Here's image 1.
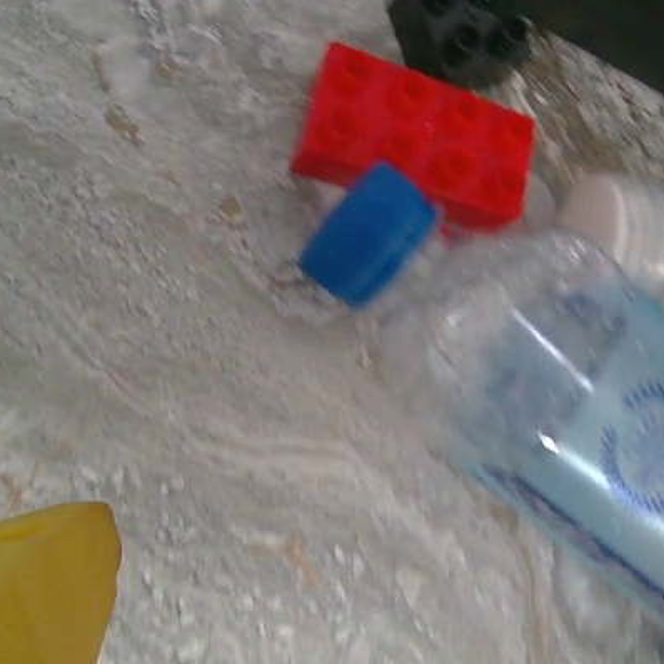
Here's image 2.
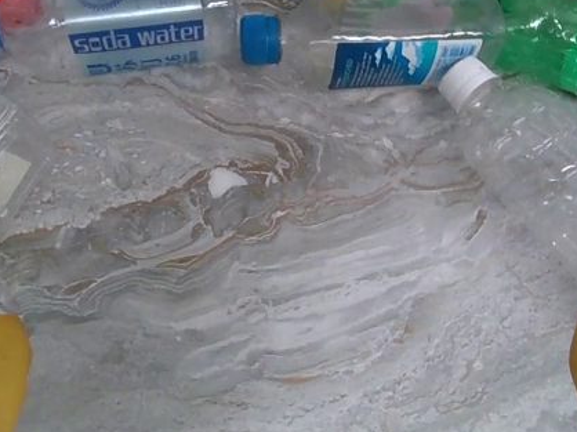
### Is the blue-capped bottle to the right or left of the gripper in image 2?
Left

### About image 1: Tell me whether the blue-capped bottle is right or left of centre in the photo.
Right

